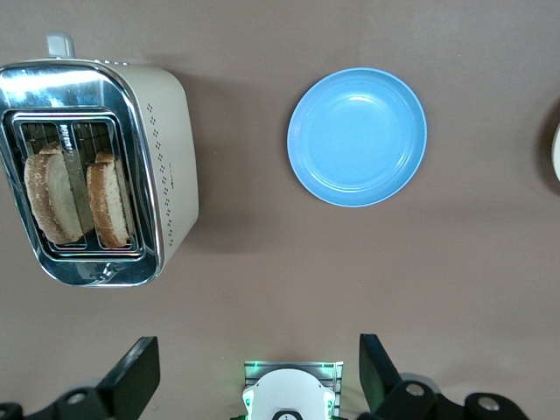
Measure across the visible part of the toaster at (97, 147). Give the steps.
Real size: about 25.1 cm
Edges: (93, 59), (105, 286)
Size in the image = sqrt((105 - 93)^2 + (286 - 59)^2) = 227 px
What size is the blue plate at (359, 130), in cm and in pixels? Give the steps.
Real size: about 19.8 cm
Edges: (357, 68), (357, 206)
Size in the image = 206 - 68 = 138 px
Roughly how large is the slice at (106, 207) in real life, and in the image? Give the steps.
Real size: about 10.0 cm
Edges: (97, 156), (114, 248)
Size in the image = sqrt((114 - 97)^2 + (248 - 156)^2) = 94 px
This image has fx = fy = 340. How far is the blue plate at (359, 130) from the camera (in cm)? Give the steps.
Distance from the camera = focal length * real size / size in the image = 340 * 19.8 / 138 = 48.8 cm
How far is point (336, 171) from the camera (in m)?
0.517
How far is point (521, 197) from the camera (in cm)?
53.3
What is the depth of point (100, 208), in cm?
32.8
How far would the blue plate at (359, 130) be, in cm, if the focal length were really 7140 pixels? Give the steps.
Distance from the camera = focal length * real size / size in the image = 7140 * 19.8 / 138 = 1024.4 cm
